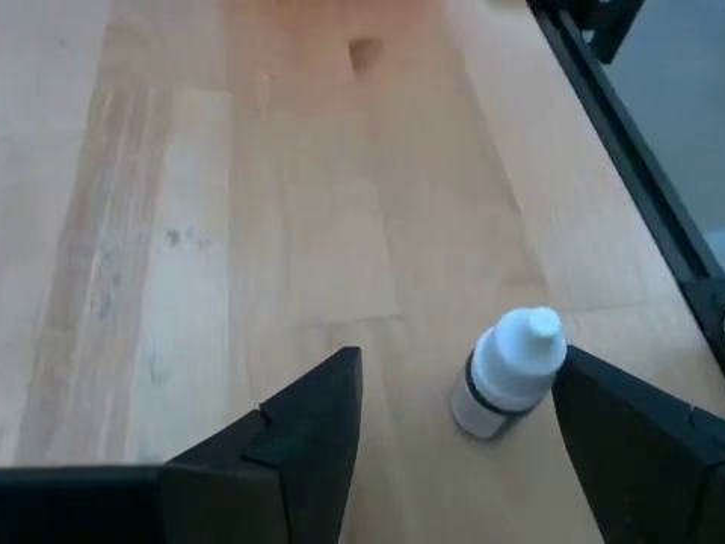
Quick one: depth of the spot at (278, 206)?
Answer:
About 16.0 centimeters
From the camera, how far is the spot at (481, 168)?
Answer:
About 17.3 centimeters
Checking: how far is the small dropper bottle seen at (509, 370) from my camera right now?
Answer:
About 9.4 centimeters
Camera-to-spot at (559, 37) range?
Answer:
About 22.1 centimeters
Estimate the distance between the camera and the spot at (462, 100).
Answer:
About 19.2 centimeters
